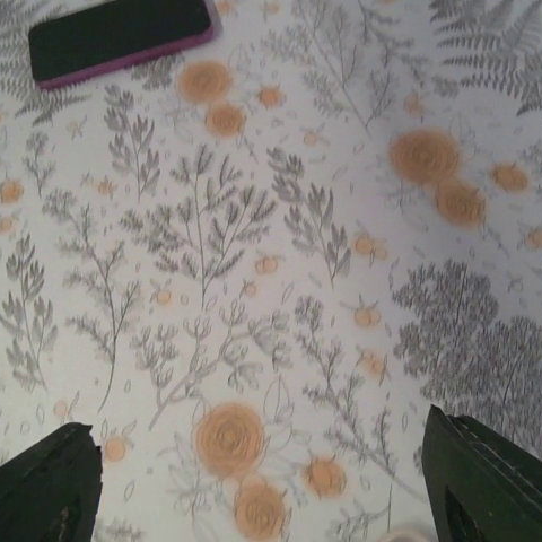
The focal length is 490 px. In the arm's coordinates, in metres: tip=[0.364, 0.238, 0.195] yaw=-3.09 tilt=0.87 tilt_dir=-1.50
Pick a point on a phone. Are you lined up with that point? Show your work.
Phone: at (123, 33)
Going straight down, the gripper lands at: (287, 476)
Gap right in the picture ≈ -0.123 m
Gap up in the picture ≈ 0.325 m
Picture right, in the arm's axes = (cos(yaw), sin(yaw)) = (cos(-3.09), sin(-3.09)) = (-0.999, -0.052)
Picture up, in the arm's axes = (-sin(yaw), cos(yaw)) = (0.052, -0.999)
Move = gap right × picture right + gap up × picture up = -0.123 × (-0.999, -0.052) + 0.325 × (0.052, -0.999) = (0.140, -0.318) m
Target = tip + move = (0.364, 0.238) + (0.140, -0.318) = (0.504, -0.080) m
Length of the move = √(0.140² + (-0.318)²) = 0.347 m
Lined up (within 0.02 m)? 0.347 ≥ 0.02, so no
